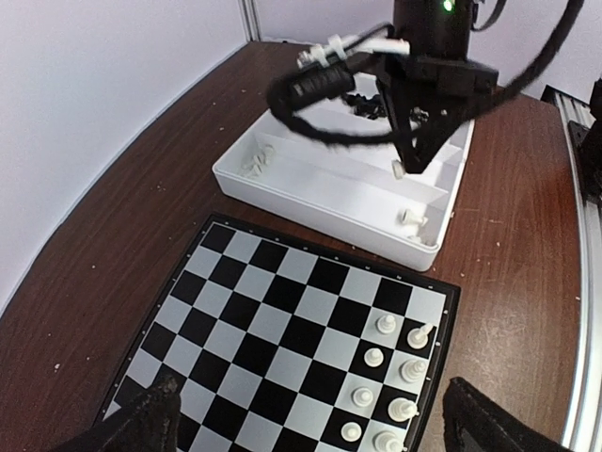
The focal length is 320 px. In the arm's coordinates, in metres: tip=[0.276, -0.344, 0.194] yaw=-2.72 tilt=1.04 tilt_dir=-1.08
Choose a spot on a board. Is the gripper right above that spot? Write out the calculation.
Board: pixel (260, 325)
Spot straight below the gripper: (334, 417)
Error right in the image ≈ -0.066 m
Error up in the image ≈ 0.081 m
Image right, in the arm's axes = (cos(yaw), sin(yaw)) = (cos(-2.72), sin(-2.72)) = (-0.912, -0.409)
Image up, in the arm's axes = (-sin(yaw), cos(yaw)) = (0.409, -0.912)
Move = error right × image right + error up × image up = -0.066 × (-0.912, -0.409) + 0.081 × (0.409, -0.912) = (0.093, -0.047) m
New position = tip + move = (0.276, -0.344) + (0.093, -0.047) = (0.369, -0.391) m
Distance to move = √(0.093² + (-0.047)²) = 0.104 m
Lined up (within 0.02 m)? 0.104 ≥ 0.02, so no
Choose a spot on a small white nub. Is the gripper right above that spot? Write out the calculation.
Small white nub: pixel (352, 430)
Spot straight below the gripper: (334, 417)
Error right in the image ≈ 0.014 m
Error up in the image ≈ -0.012 m
Image right, in the arm's axes = (cos(yaw), sin(yaw)) = (cos(-2.72), sin(-2.72)) = (-0.912, -0.409)
Image up, in the arm's axes = (-sin(yaw), cos(yaw)) = (0.409, -0.912)
Move = error right × image right + error up × image up = 0.014 × (-0.912, -0.409) + (-0.012) × (0.409, -0.912) = (-0.018, 0.005) m
New position = tip + move = (0.276, -0.344) + (-0.018, 0.005) = (0.258, -0.339) m
Distance to move = √((-0.018)² + 0.005²) = 0.019 m
Lined up (within 0.02 m)? 0.019 < 0.02, so yes
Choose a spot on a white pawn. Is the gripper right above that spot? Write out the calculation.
White pawn: pixel (419, 334)
Spot straight below the gripper: (334, 417)
Error right in the image ≈ 0.070 m
Error up in the image ≈ 0.060 m
Image right, in the arm's axes = (cos(yaw), sin(yaw)) = (cos(-2.72), sin(-2.72)) = (-0.912, -0.409)
Image up, in the arm's axes = (-sin(yaw), cos(yaw)) = (0.409, -0.912)
Move = error right × image right + error up × image up = 0.070 × (-0.912, -0.409) + 0.060 × (0.409, -0.912) = (-0.039, -0.083) m
New position = tip + move = (0.276, -0.344) + (-0.039, -0.083) = (0.237, -0.427) m
Distance to move = √((-0.039)² + (-0.083)²) = 0.092 m
Lined up (within 0.02 m)? 0.092 ≥ 0.02, so no
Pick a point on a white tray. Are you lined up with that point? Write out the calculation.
White tray: pixel (341, 192)
Spot straight below the gripper: (334, 417)
Error right in the image ≈ 0.014 m
Error up in the image ≈ 0.242 m
Image right, in the arm's axes = (cos(yaw), sin(yaw)) = (cos(-2.72), sin(-2.72)) = (-0.912, -0.409)
Image up, in the arm's axes = (-sin(yaw), cos(yaw)) = (0.409, -0.912)
Move = error right × image right + error up × image up = 0.014 × (-0.912, -0.409) + 0.242 × (0.409, -0.912) = (0.086, -0.226) m
New position = tip + move = (0.276, -0.344) + (0.086, -0.226) = (0.362, -0.570) m
Distance to move = √(0.086² + (-0.226)²) = 0.242 m
Lined up (within 0.02 m)? 0.242 ≥ 0.02, so no
